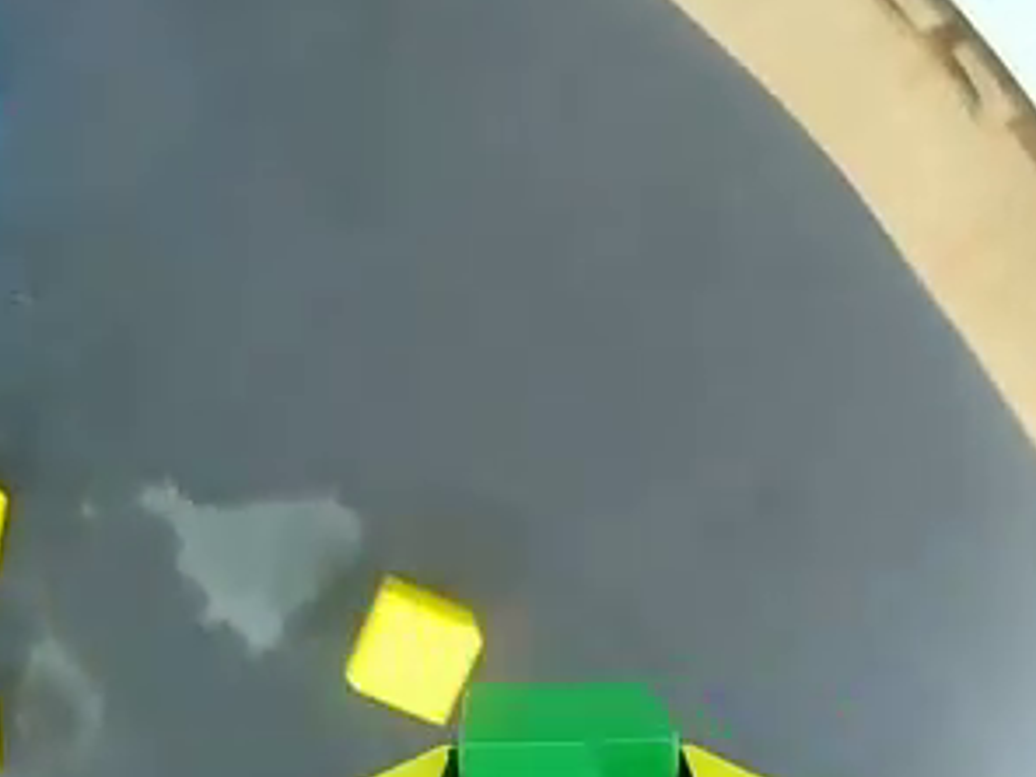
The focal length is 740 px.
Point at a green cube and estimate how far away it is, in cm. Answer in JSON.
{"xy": [565, 768], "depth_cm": 9.7}
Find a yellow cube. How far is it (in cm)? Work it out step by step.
Position in the image: (418, 645)
Edges: (361, 626), (466, 674)
Size in the image = √((466 − 361)² + (674 − 626)²) = 115 px
Physical size ≈ 3.3 cm
Depth = focal length × physical size ÷ size in the image = 740 × 3.3 ÷ 115 = 21.2 cm
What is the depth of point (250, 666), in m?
0.219
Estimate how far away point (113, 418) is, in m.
0.209
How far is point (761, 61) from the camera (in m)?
1.040
